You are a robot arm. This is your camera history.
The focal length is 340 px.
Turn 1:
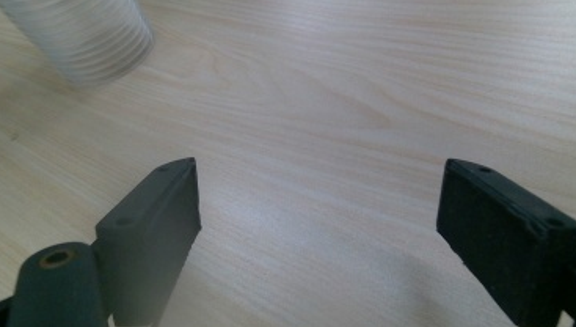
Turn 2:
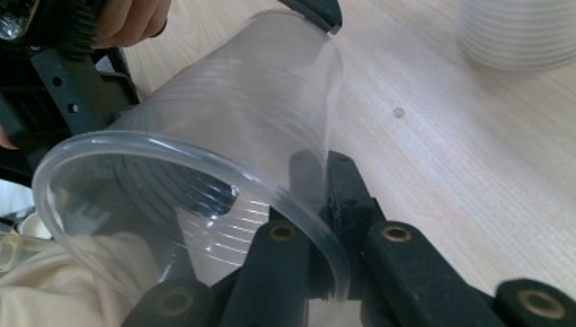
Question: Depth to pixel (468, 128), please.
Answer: 16.8 cm

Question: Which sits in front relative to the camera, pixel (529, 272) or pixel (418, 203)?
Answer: pixel (529, 272)

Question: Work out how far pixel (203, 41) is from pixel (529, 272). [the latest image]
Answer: 27.5 cm

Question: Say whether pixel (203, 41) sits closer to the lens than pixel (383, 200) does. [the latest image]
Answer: nope

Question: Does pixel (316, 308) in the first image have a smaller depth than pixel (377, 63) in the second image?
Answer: yep

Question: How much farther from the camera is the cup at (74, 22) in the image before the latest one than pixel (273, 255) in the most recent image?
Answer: 12.9 cm

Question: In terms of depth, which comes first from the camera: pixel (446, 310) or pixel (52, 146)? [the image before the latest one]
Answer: pixel (446, 310)

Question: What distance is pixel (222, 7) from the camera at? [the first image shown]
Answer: 25.1 cm

